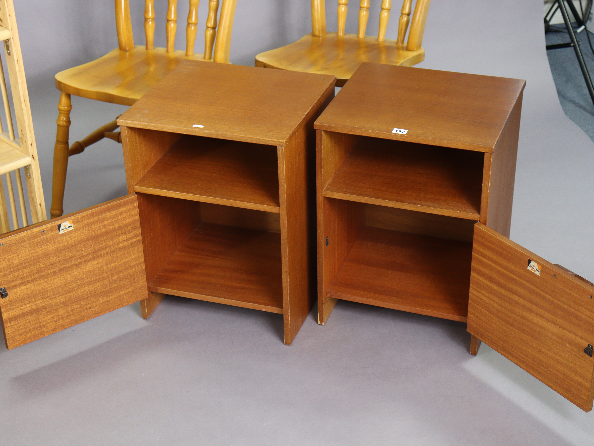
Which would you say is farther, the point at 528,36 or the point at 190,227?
the point at 528,36

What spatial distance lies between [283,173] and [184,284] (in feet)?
1.55

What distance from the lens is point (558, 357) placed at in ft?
4.60

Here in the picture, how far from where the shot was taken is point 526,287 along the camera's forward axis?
141 cm

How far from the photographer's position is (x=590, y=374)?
1.34 m

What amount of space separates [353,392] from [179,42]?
2.07 m

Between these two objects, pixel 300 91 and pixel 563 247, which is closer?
pixel 300 91

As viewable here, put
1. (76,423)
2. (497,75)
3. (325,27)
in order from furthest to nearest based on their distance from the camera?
(497,75)
(325,27)
(76,423)

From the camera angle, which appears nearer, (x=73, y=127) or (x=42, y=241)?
(x=42, y=241)

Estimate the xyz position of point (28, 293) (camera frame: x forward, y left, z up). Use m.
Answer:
(1.54, 0.59, -0.15)

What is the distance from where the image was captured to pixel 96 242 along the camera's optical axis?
62.9 inches

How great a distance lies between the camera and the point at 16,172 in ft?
5.58

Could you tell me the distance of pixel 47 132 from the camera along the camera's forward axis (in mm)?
2709

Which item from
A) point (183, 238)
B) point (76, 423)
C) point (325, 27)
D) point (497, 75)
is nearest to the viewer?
point (76, 423)

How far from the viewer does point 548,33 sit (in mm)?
3836

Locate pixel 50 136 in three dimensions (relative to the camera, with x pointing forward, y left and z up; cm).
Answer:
(269, 94, 33)

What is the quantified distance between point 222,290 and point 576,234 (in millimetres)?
1074

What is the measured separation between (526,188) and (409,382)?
103cm

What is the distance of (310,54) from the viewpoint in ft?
7.14

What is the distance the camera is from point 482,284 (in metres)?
1.52

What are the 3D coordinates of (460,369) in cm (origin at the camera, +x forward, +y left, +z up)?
(163, -38, -34)

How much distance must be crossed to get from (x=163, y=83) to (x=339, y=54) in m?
0.65

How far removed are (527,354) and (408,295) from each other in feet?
1.11
